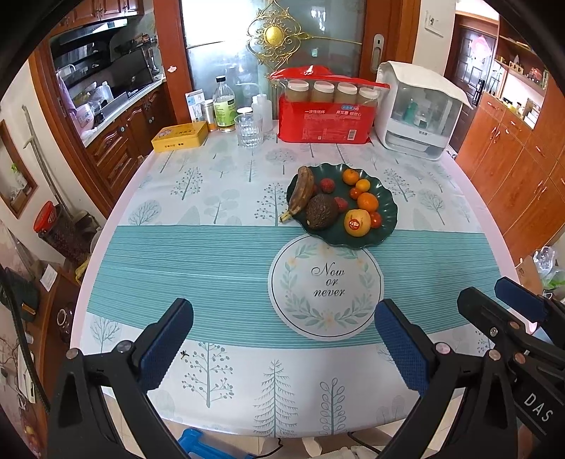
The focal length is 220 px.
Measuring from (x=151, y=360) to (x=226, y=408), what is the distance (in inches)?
10.62

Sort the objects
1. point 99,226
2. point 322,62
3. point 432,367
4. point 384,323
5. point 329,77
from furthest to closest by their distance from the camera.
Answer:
point 99,226 > point 322,62 > point 329,77 > point 384,323 > point 432,367

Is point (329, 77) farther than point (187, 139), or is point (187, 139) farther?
point (187, 139)

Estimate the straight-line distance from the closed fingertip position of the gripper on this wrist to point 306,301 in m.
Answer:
0.226

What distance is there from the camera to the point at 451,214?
453 mm

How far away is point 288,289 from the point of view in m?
0.354

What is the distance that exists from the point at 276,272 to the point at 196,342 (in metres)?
0.181

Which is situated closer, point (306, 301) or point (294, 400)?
point (294, 400)

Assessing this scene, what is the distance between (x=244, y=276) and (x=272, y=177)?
0.868ft

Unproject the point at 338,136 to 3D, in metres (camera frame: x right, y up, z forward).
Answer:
(0.172, 0.310, 0.590)

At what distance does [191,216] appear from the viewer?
44.7 cm

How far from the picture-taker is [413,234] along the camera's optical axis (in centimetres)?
41.8

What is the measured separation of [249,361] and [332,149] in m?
0.577

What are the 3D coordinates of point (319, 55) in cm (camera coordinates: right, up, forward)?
(13.1, 62.4, 53.1)

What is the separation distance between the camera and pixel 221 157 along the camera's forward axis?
572 millimetres

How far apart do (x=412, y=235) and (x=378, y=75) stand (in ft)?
1.757

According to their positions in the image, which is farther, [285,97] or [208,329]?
[285,97]

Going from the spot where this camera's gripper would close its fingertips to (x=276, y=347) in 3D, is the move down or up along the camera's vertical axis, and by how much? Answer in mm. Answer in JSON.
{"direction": "down", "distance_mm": 129}

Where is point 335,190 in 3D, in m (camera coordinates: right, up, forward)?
(0.124, 0.111, 0.478)

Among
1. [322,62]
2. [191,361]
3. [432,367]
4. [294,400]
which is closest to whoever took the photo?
[432,367]

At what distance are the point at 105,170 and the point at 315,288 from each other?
1520 mm

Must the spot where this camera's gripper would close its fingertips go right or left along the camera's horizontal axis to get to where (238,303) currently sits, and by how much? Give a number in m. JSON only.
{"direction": "left", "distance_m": 0.070}

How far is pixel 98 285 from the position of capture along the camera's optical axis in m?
0.343

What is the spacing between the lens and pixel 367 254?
39.2 centimetres

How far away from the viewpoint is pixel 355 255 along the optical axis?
391 mm

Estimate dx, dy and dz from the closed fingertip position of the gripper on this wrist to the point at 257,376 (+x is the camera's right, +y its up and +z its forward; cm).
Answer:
(-3.5, -16.8, 14.2)

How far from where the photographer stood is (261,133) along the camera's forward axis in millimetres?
591
